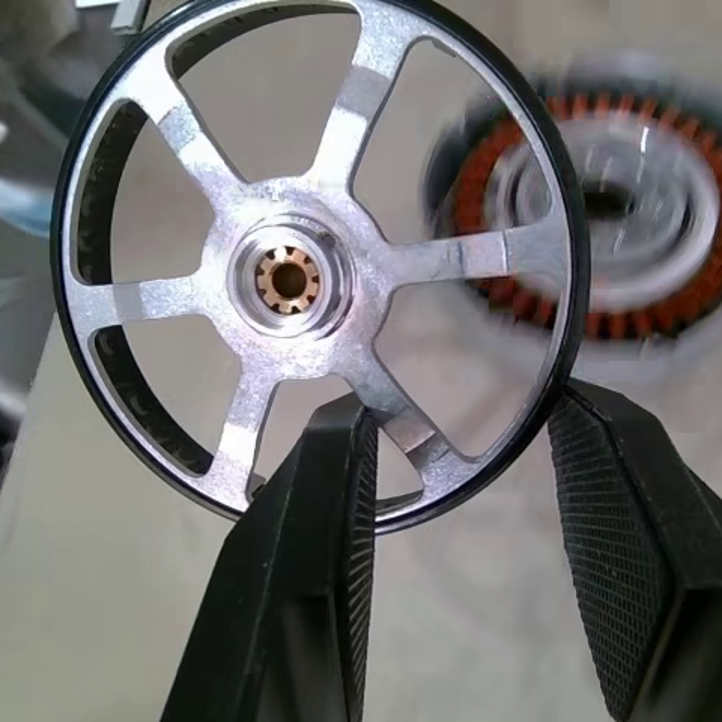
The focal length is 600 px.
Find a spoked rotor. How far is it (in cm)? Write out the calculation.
Position in the image: (318, 256)
Opposite edges: (54, 265), (588, 265)
Size in pixels = 588 − 54 = 534 px
Physical size ≈ 8.2 cm
Depth = focal length × physical size / size in pixels = 600 × 8.2 / 534 = 9.2 cm
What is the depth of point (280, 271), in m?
0.091
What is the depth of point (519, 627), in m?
0.144
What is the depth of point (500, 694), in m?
0.139
